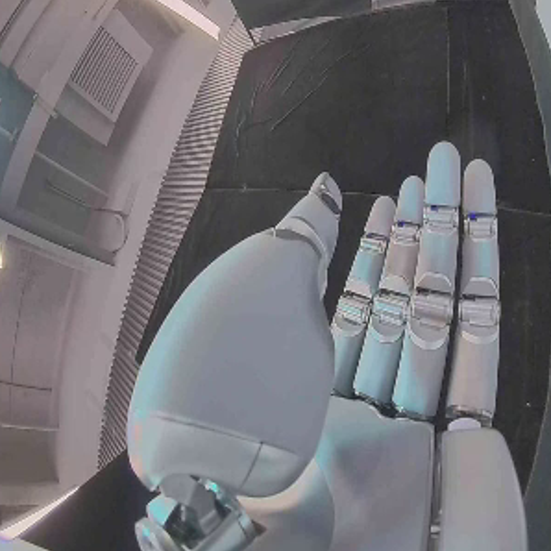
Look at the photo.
Checking pixel <306, 91> against pixel <394, 159>, the one with less depth is pixel <394, 159>.
Measured from the camera, pixel <457, 6> is 63 centimeters away.
Measured from the camera, pixel <426, 95> is 66 centimeters away.
The estimated distance from pixel <457, 6> to pixel <306, 91> is 76 centimeters.
Seen from the camera, pixel <527, 241> lies at a depth of 47 centimeters.
